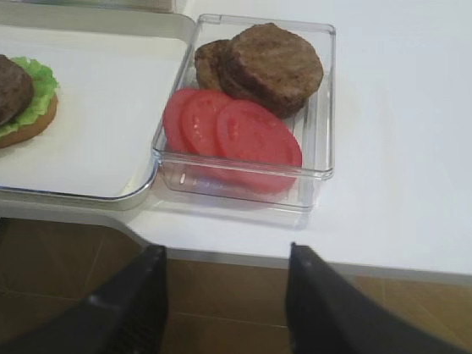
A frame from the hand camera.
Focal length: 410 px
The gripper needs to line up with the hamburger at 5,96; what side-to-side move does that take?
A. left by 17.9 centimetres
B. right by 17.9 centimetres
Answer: A.
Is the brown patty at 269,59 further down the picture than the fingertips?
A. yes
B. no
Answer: B.
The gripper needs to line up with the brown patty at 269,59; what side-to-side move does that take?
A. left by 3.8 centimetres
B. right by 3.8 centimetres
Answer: B.
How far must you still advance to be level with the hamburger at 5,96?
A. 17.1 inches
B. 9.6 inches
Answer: B.
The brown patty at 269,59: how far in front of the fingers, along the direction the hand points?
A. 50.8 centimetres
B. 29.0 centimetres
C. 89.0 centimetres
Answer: B.
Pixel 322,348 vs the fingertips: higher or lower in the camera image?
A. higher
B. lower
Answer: B.
